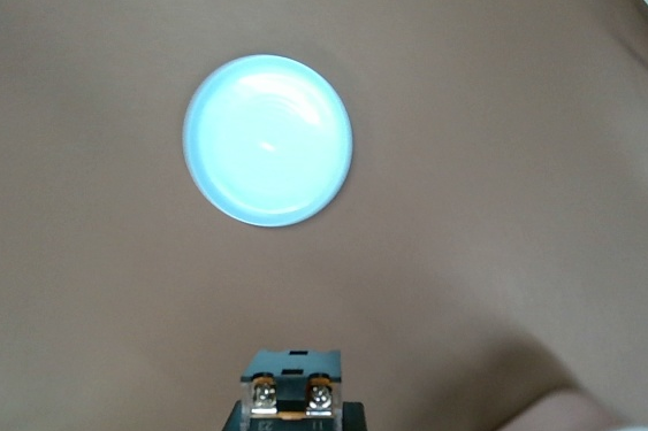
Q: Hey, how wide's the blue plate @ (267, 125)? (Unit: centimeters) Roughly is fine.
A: 19 cm
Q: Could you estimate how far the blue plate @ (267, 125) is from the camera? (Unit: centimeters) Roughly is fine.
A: 51 cm
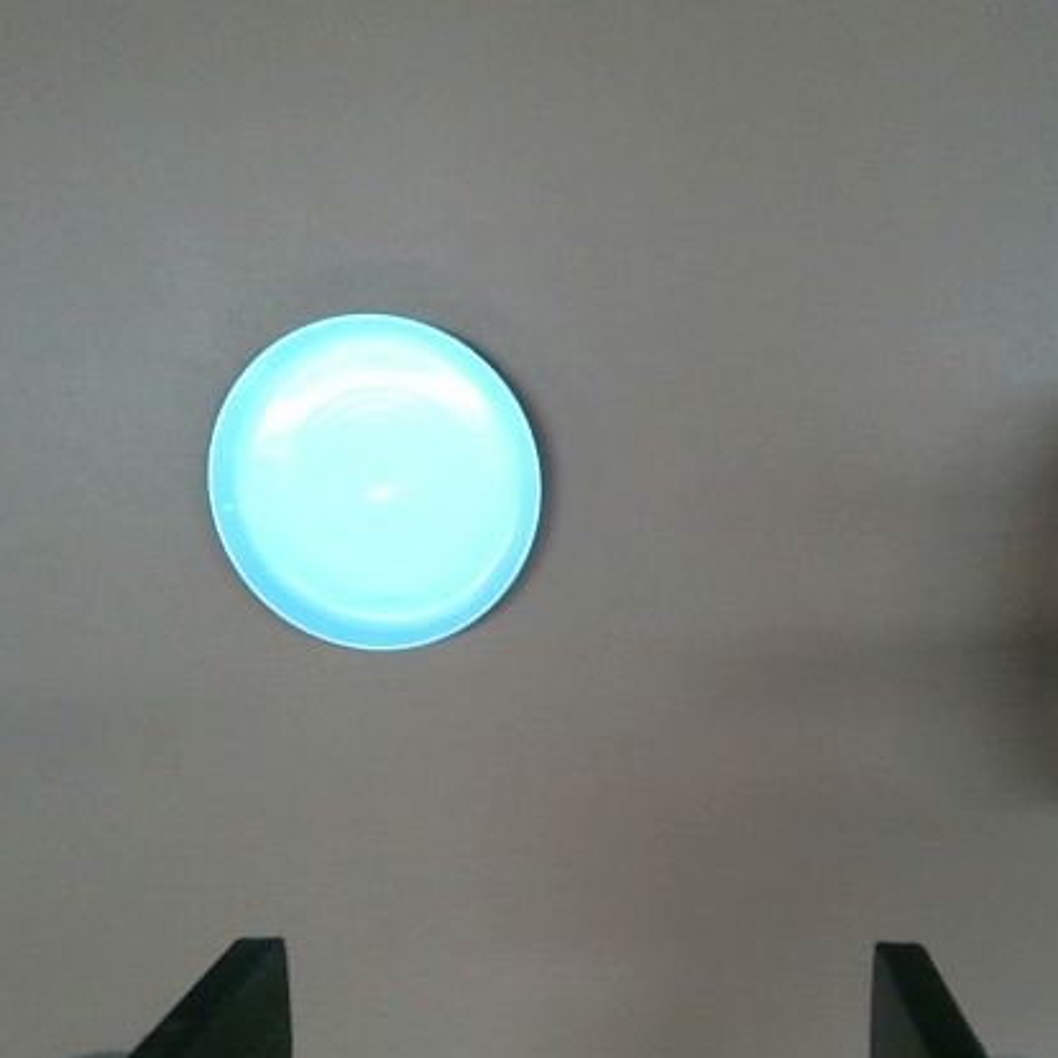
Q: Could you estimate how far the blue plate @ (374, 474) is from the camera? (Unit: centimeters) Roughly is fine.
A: 56 cm
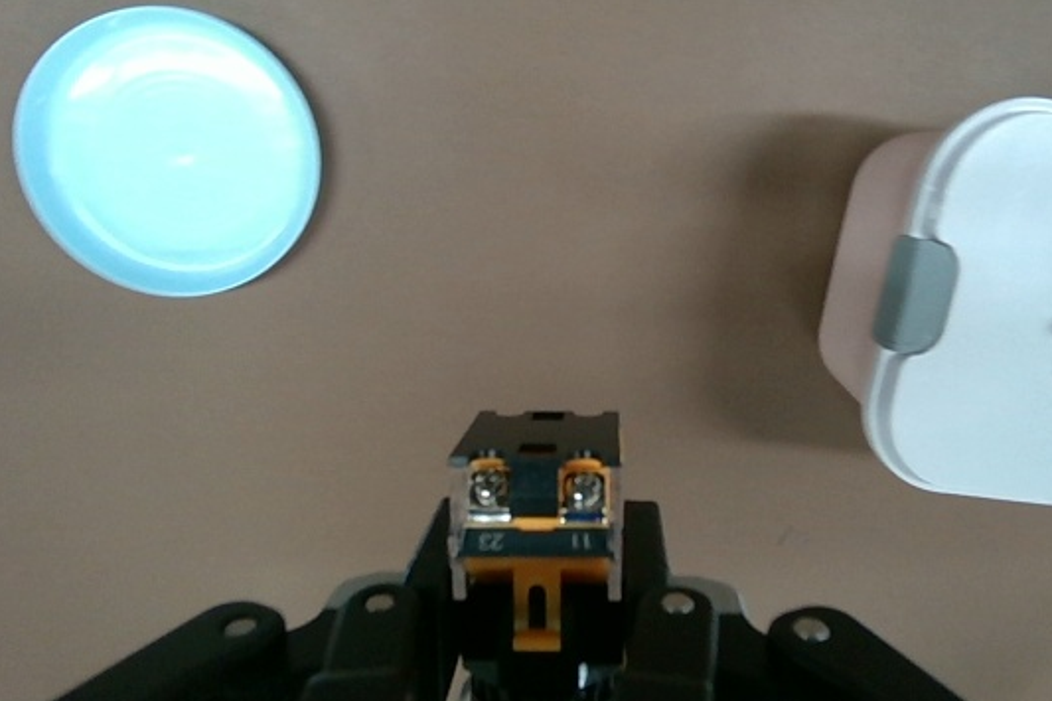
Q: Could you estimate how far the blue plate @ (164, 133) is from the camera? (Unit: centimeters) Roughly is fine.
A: 50 cm
